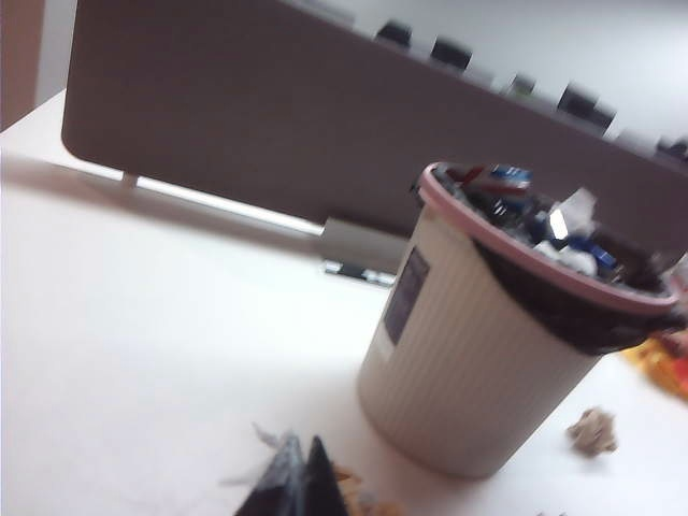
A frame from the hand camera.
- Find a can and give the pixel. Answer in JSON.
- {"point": [473, 356]}
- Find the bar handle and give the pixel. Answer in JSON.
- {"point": null}
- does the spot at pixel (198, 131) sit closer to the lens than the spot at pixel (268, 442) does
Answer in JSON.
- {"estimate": false}
